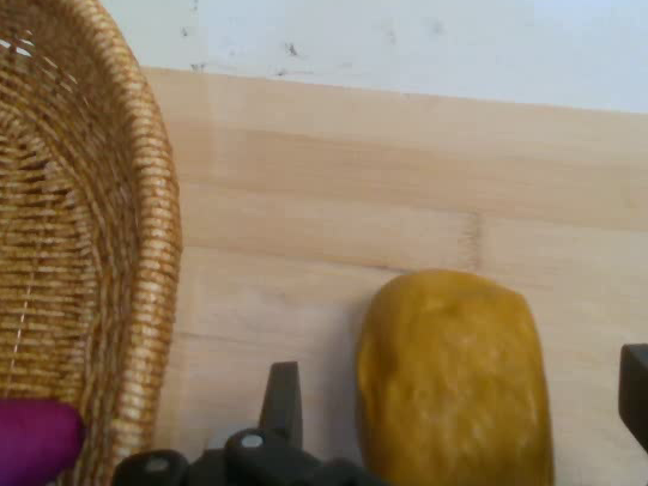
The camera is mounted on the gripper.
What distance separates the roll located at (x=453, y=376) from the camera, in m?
0.201 m

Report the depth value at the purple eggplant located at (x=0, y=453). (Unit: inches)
8.3 in

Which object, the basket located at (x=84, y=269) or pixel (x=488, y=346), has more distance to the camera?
The basket located at (x=84, y=269)

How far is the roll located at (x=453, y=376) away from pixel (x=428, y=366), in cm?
0.7 cm

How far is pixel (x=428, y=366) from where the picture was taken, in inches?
8.0 in

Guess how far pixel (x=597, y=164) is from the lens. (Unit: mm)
271 mm

